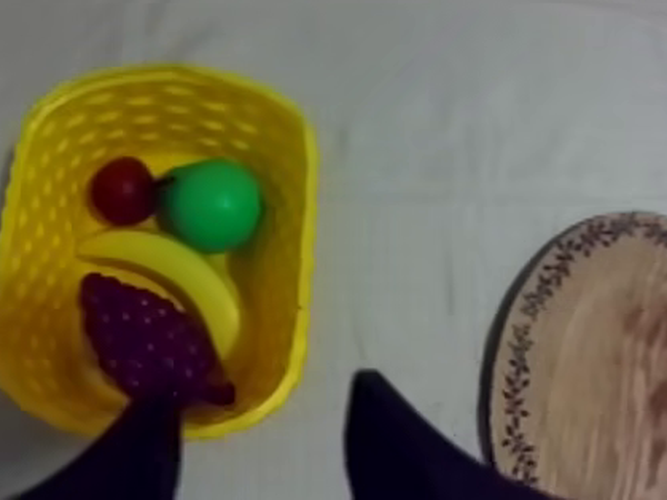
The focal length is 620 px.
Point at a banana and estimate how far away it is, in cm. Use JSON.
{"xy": [147, 250], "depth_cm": 43.0}
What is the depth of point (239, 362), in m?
0.40
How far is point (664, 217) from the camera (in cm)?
46.4
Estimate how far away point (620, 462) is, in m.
0.40
